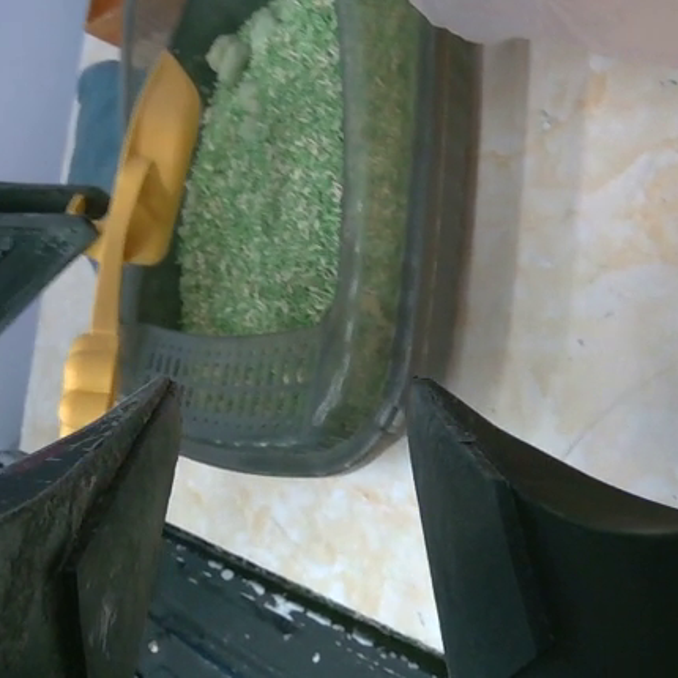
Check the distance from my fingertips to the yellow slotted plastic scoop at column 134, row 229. 17.0 cm
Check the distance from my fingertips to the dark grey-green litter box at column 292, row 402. 15.0 cm
